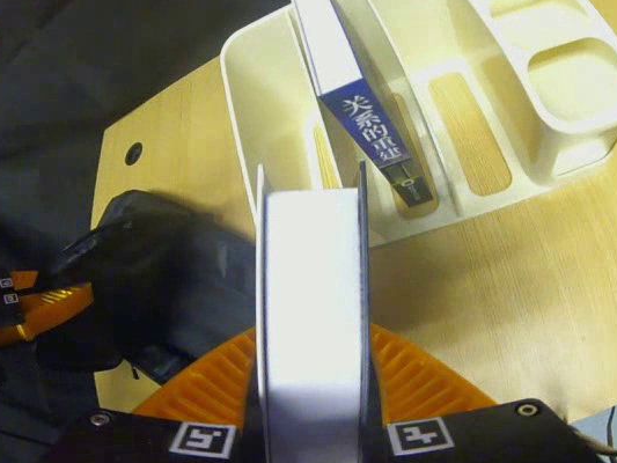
Q: Depth of the bookshelf at (542, 86) from the viewer? [cm] Answer in a sentence.
A: Along the camera's viewing axis, the bookshelf at (542, 86) is 21.9 centimeters out.
Q: Of pixel (269, 266) and the schoolbag at (170, 258), which one is farther from the camera? Answer in a sentence.
A: Looking at the schoolbag at (170, 258) and pixel (269, 266), the one further back is the schoolbag at (170, 258).
Q: What's the length of the vector from pixel (386, 401) to the bookshelf at (542, 86)? [cm] Answer in a sentence.
A: Pixel (386, 401) and the bookshelf at (542, 86) are 26.5 centimeters apart.
Q: How far back from the lens is pixel (472, 130)? [cm] Answer in a sentence.
A: From the viewpoint of this photo, pixel (472, 130) is 36.9 centimeters away.
